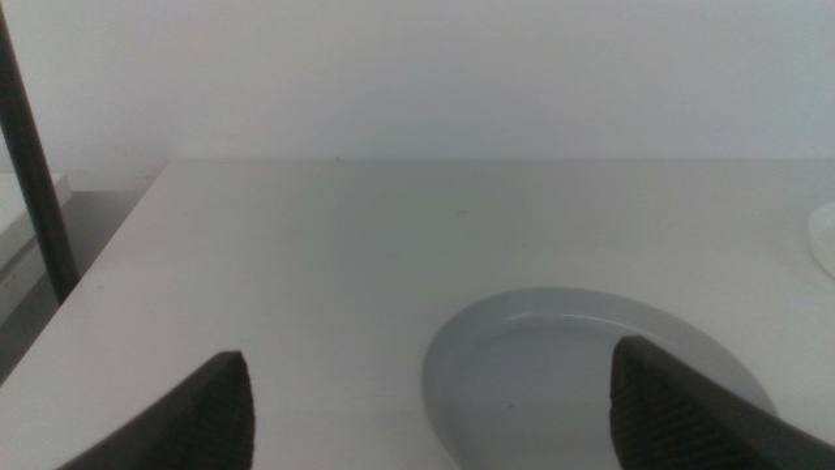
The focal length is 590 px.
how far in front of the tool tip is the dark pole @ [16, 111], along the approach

approx. 0.265 m

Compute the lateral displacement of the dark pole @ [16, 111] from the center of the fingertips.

0.246 m left

